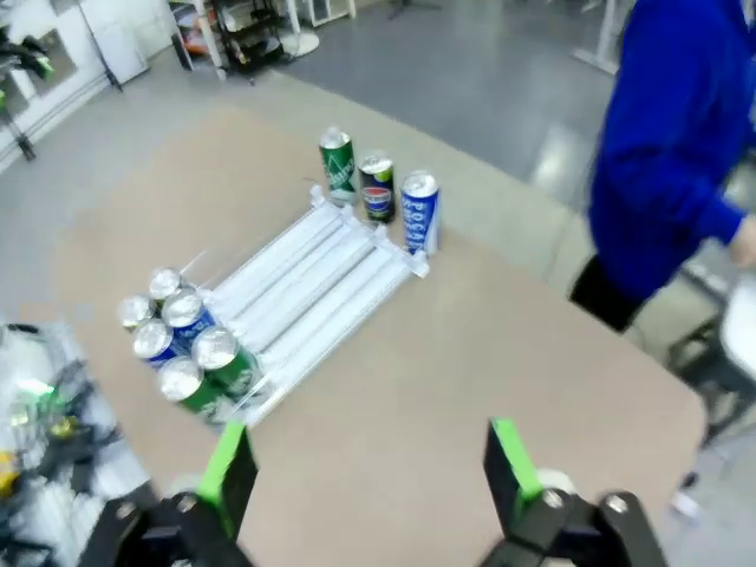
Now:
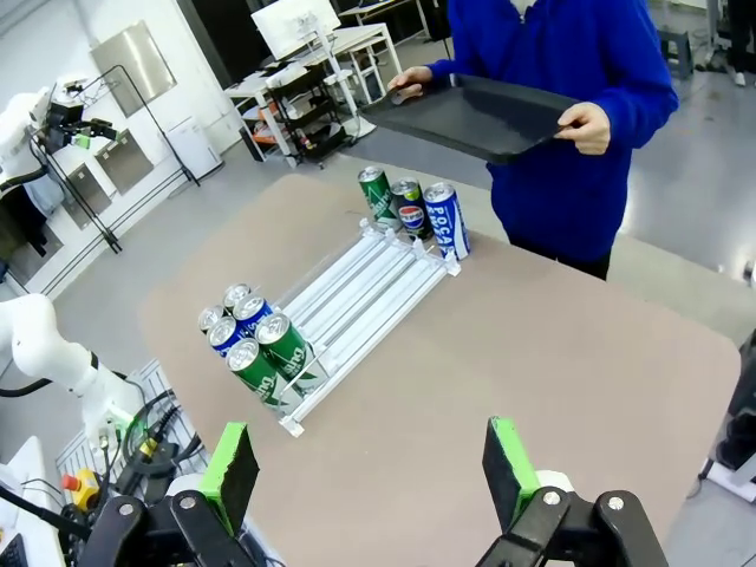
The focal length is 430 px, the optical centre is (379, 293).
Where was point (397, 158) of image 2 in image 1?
[336, 83]
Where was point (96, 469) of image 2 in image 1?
[10, 450]
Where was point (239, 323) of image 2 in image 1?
[171, 329]
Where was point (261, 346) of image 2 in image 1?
[205, 372]
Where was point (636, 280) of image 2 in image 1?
[572, 256]
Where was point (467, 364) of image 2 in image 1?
[433, 391]
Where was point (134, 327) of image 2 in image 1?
[42, 248]
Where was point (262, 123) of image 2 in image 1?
[197, 31]
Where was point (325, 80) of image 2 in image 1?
out of view
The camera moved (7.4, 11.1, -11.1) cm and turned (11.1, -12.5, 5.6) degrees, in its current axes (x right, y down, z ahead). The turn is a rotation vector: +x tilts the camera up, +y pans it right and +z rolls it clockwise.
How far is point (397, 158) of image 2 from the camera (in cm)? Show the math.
In image 1: (336, 83)
Lens distortion: too large to triangulate
Depth ≈ 285.9 cm
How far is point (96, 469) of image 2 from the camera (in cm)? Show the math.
In image 1: (10, 450)
Lens distortion: too large to triangulate
Depth ≈ 84.3 cm
